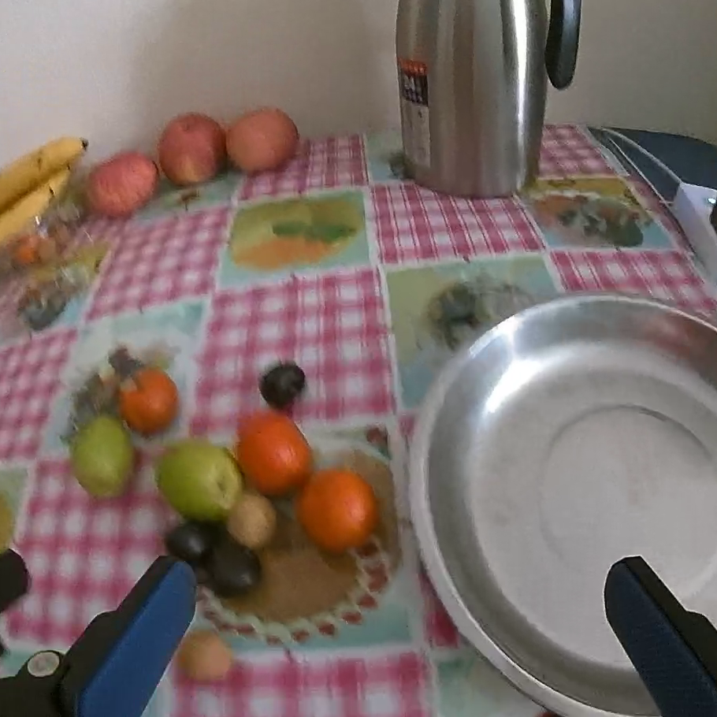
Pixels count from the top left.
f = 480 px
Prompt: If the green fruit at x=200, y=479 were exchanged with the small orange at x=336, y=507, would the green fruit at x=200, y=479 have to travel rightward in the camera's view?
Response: yes

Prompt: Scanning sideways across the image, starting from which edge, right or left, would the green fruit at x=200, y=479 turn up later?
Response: right

